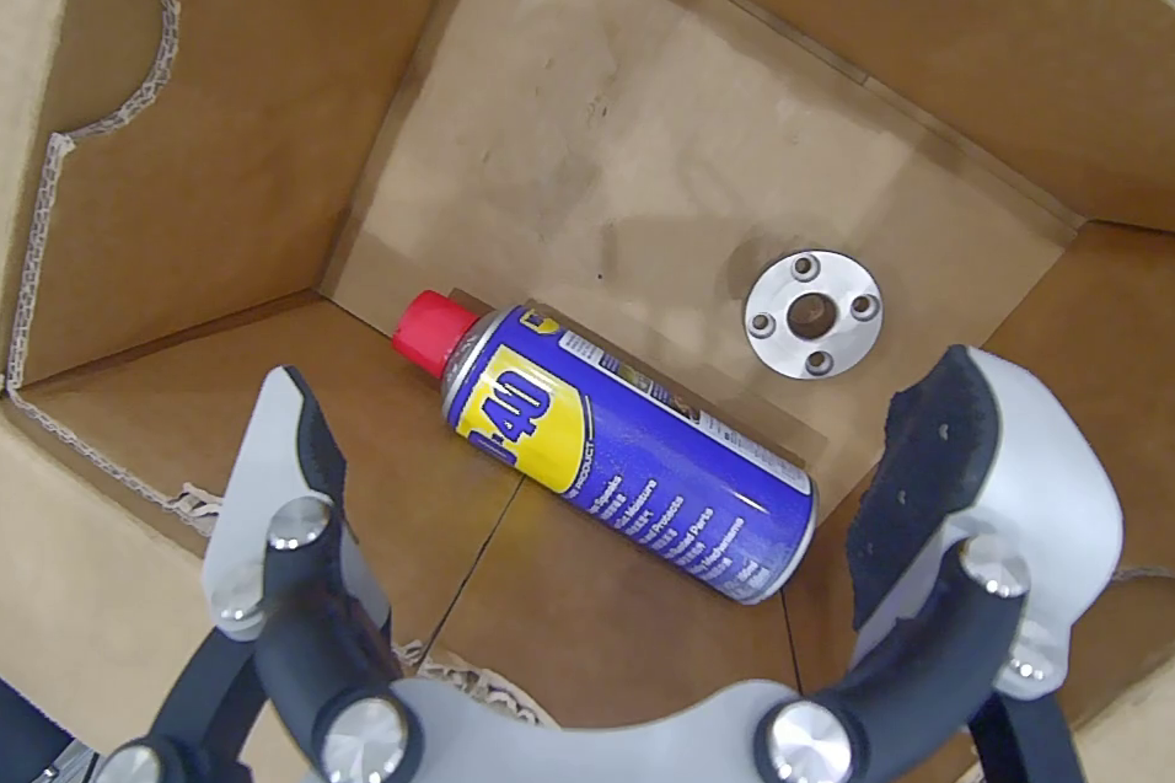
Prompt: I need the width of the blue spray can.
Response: About 2.4 inches.

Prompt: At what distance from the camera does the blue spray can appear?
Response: Approximately 9.2 inches.

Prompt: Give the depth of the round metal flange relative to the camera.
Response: Looks like 9.7 inches.

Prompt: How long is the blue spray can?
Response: 7.6 inches end to end.

